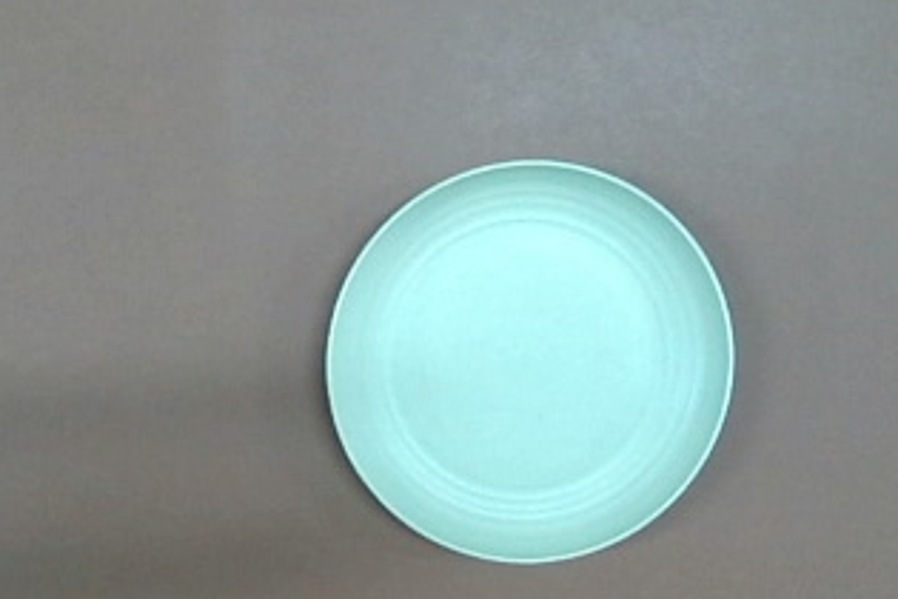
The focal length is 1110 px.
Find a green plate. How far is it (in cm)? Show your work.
Location: (528, 363)
Edges: (326, 362), (734, 362)
Apparent size = 734 - 326 = 408 px
Physical size ≈ 22.7 cm
Distance = focal length * physical size / apparent size = 1110 * 22.7 / 408 = 61.8 cm
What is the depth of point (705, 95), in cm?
59.9
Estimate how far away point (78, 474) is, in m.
0.658
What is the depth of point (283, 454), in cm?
65.1
